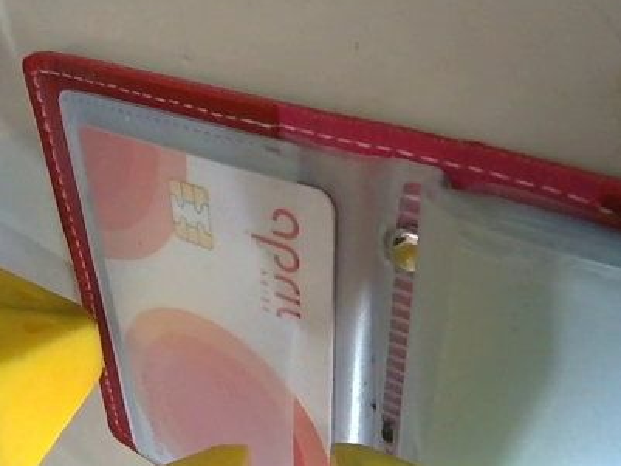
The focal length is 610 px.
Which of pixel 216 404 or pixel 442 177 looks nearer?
pixel 442 177

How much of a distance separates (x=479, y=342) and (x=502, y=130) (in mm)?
28

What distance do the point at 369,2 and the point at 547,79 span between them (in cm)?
2.2

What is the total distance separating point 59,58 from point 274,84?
1.97 inches

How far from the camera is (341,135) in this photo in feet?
0.266

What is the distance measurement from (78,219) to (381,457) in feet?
0.266

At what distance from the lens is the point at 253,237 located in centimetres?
9.8

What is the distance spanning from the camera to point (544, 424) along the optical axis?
8.0cm

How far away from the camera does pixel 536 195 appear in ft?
0.228

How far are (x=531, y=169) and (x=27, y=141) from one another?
109mm

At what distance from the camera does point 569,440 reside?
78 millimetres

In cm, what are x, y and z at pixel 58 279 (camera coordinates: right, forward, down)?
(-6.5, 15.3, 1.2)

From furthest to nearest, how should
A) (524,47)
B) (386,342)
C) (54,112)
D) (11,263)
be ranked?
(11,263)
(54,112)
(386,342)
(524,47)

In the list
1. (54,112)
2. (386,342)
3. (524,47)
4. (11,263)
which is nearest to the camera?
(524,47)

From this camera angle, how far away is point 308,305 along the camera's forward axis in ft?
0.320

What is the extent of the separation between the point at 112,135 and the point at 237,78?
32 millimetres

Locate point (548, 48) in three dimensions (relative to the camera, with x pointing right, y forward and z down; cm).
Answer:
(2.4, 6.3, -1.9)

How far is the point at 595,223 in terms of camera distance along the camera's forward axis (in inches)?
2.65

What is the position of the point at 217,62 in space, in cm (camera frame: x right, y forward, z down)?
(-1.4, 8.9, -2.5)

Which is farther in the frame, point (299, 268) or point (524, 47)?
point (299, 268)

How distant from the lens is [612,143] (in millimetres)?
63

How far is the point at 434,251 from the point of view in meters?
0.079

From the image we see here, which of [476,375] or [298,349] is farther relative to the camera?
[298,349]
